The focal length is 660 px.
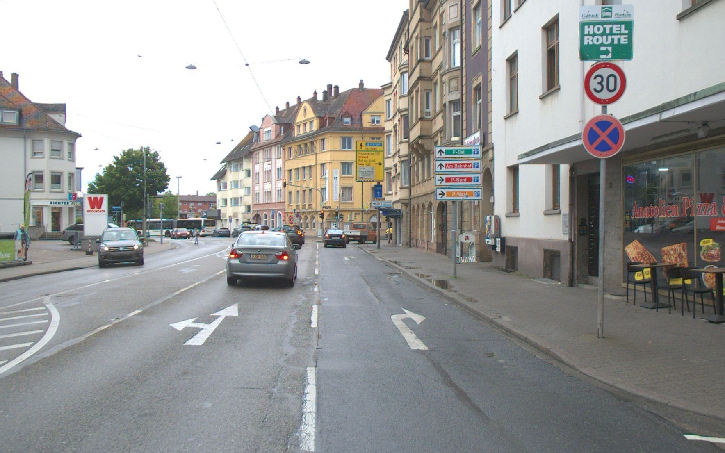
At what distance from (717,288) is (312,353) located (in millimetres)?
6650

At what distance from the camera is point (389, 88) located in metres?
60.7

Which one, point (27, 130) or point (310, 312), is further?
point (27, 130)

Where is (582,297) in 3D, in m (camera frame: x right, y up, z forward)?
(4.61, -1.41, 13.75)

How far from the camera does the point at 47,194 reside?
232ft

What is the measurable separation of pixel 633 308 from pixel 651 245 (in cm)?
179

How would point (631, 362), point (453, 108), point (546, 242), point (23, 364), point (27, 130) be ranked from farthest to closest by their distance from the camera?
point (27, 130) > point (453, 108) > point (546, 242) > point (631, 362) > point (23, 364)

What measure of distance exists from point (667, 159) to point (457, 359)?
290 inches

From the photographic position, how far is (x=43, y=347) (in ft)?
27.1

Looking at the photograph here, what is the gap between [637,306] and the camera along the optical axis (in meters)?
11.9

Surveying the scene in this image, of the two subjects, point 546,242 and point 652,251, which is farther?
point 546,242

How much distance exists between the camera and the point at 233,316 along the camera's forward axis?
37.5ft

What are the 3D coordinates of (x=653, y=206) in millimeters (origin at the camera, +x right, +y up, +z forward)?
(5718, 379, 12878)

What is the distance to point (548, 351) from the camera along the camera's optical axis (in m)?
8.91

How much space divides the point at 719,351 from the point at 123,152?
80401 millimetres

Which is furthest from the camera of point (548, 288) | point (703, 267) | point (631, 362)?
point (548, 288)

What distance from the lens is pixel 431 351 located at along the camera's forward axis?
28.3ft

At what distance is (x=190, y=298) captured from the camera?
46.2 feet

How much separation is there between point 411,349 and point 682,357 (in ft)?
10.9

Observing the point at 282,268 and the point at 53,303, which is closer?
the point at 53,303

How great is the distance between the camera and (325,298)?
14772mm

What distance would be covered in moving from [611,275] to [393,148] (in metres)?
45.1

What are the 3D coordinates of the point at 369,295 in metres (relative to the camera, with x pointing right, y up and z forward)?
(0.17, -1.55, 15.52)
